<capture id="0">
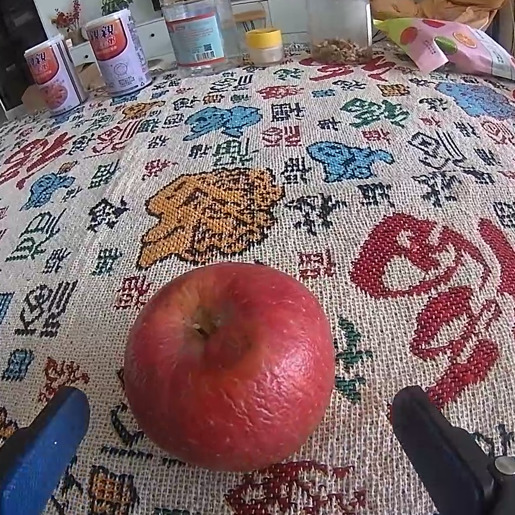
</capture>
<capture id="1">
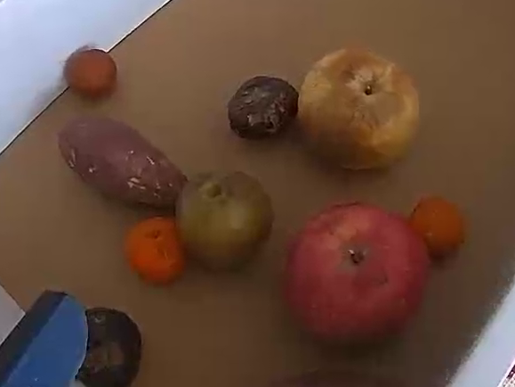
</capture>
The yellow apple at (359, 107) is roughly 2.4 in across.
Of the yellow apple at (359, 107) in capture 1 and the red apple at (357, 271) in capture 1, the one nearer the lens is the red apple.
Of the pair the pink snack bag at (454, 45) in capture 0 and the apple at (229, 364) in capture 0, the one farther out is the pink snack bag.
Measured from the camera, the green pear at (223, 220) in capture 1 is 9.8 in away.
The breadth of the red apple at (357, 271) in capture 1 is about 2.3 in.
